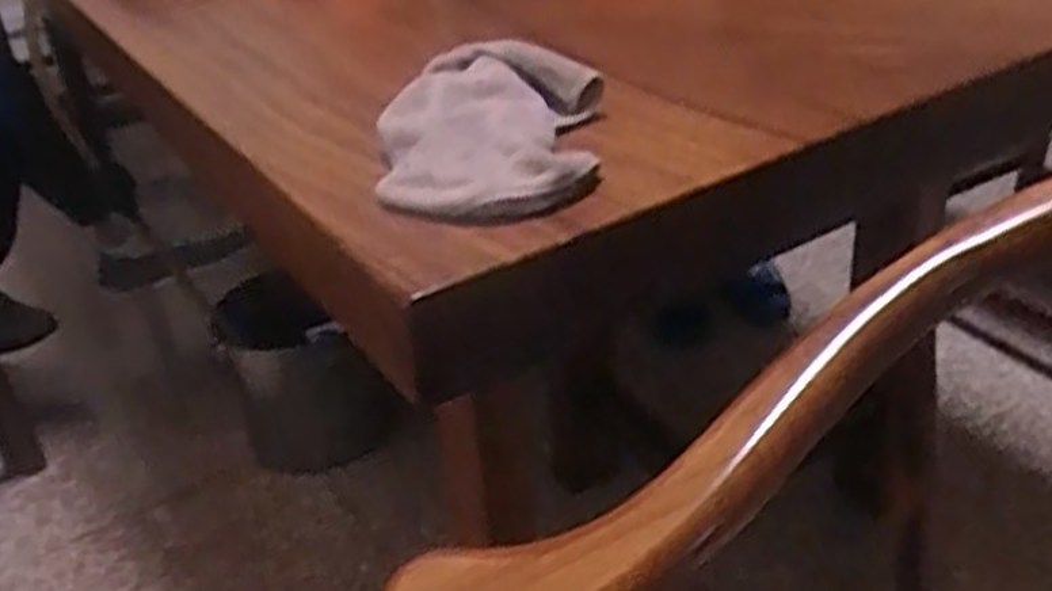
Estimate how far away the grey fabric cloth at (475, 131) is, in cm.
57.1
